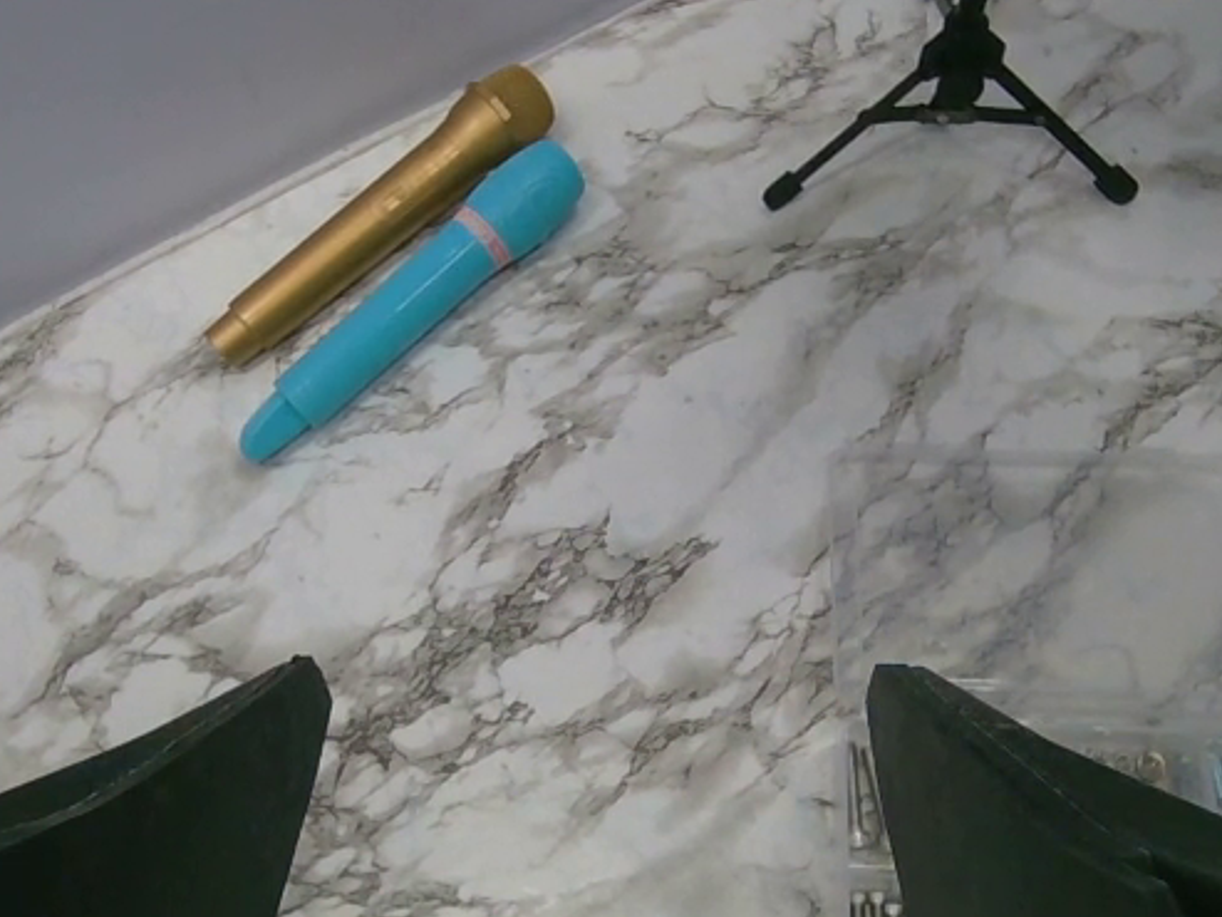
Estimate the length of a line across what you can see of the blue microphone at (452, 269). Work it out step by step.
Actual size: about 23.4 cm
Edge pixels: (254, 461), (569, 157)
Size in pixels = sqrt((569 - 254)^2 + (461 - 157)^2) = 438 px
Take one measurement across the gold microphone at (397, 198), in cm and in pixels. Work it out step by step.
Actual size: about 23.0 cm
Edge pixels: (214, 346), (540, 83)
Size in pixels = sqrt((540 - 214)^2 + (346 - 83)^2) = 419 px
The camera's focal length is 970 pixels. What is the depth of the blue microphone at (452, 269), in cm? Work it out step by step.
Depth = focal length * actual size / size in pixels = 970 * 23.4 / 438 = 51.8 cm
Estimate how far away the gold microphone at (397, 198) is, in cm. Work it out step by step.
Depth = focal length * actual size / size in pixels = 970 * 23.0 / 419 = 53.2 cm
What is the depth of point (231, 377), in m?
0.54
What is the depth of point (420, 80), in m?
0.58
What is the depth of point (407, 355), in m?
0.54
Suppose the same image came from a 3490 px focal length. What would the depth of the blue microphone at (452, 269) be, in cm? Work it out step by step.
Depth = focal length * actual size / size in pixels = 3490 * 23.4 / 438 = 186.5 cm
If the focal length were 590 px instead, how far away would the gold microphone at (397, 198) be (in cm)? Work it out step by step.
Depth = focal length * actual size / size in pixels = 590 * 23.0 / 419 = 32.4 cm
